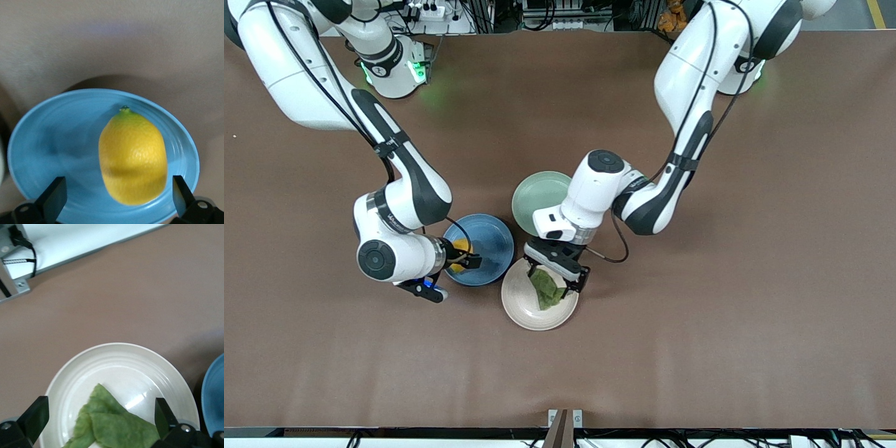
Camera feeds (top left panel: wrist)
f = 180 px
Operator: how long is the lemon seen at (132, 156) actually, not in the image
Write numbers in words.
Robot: nine centimetres
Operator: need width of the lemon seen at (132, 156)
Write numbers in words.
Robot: six centimetres
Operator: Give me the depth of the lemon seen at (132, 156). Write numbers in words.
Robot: fourteen centimetres
